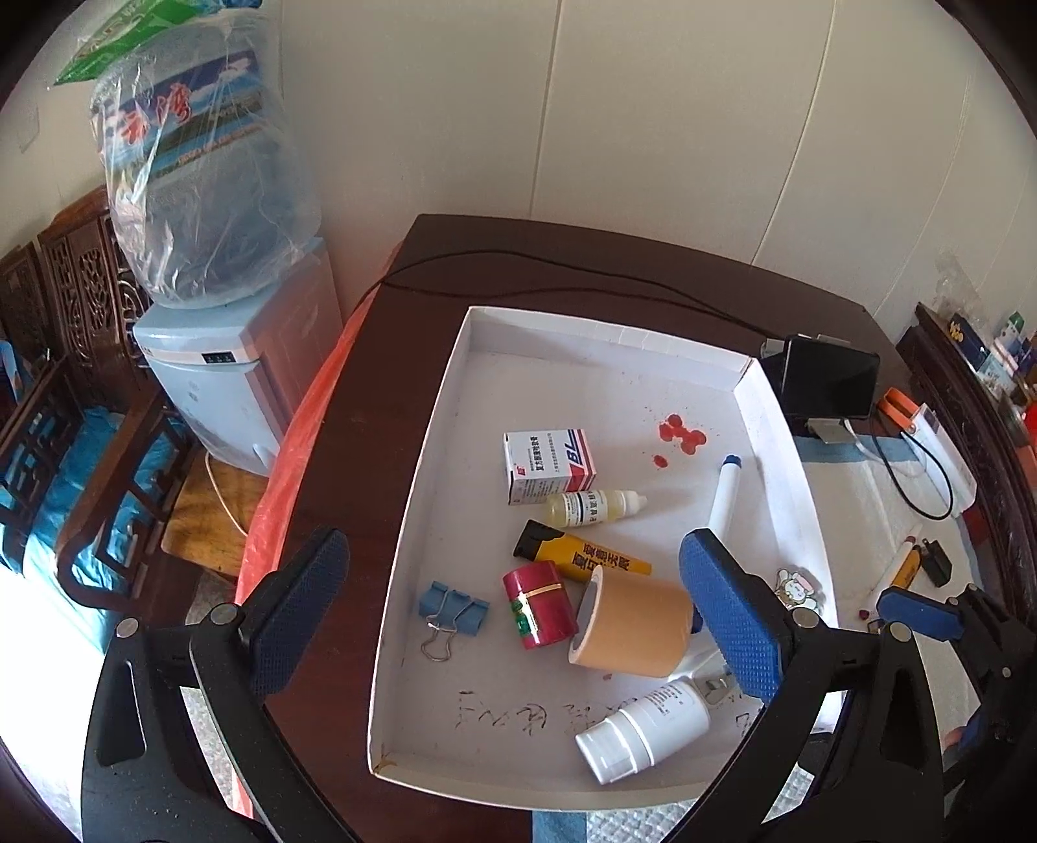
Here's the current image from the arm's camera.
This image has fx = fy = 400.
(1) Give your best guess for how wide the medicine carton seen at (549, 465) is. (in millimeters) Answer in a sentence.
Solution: The width of the medicine carton seen at (549, 465) is 48 mm.
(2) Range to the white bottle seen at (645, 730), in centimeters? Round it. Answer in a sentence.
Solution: The white bottle seen at (645, 730) appears at a camera distance of 13 cm.
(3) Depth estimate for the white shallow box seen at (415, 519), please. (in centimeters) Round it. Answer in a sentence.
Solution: The distance from the camera to the white shallow box seen at (415, 519) is 20 cm.
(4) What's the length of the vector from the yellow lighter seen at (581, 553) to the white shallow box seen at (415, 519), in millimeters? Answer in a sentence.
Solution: The distance of the yellow lighter seen at (581, 553) from the white shallow box seen at (415, 519) is about 90 mm.
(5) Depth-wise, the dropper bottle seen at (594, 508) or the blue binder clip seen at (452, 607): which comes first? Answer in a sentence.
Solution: The dropper bottle seen at (594, 508) and the blue binder clip seen at (452, 607) differ in depth, and the closer of them is the blue binder clip.
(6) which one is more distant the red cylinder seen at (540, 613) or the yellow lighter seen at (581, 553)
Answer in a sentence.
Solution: In this photo, of the red cylinder seen at (540, 613) and the yellow lighter seen at (581, 553), the more distant one is the yellow lighter.
